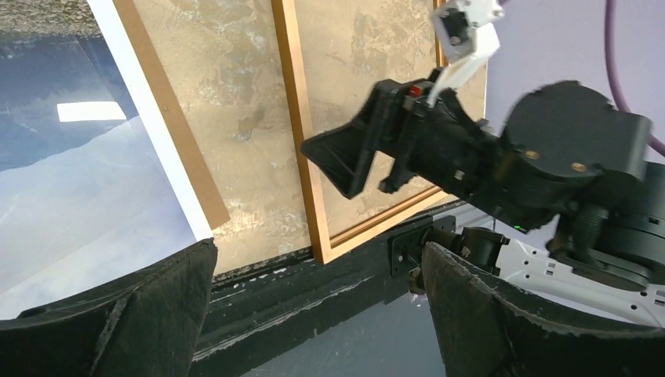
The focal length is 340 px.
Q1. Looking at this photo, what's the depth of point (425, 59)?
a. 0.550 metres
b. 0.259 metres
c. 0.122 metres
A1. a. 0.550 metres

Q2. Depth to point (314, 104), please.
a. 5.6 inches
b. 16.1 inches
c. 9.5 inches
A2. b. 16.1 inches

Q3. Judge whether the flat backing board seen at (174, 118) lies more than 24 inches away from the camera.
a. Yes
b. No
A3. b. No

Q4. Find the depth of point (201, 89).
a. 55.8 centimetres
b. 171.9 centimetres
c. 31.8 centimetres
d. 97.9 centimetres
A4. c. 31.8 centimetres

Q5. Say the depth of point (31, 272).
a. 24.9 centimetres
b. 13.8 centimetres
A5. a. 24.9 centimetres

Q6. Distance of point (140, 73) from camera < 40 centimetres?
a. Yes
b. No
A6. a. Yes

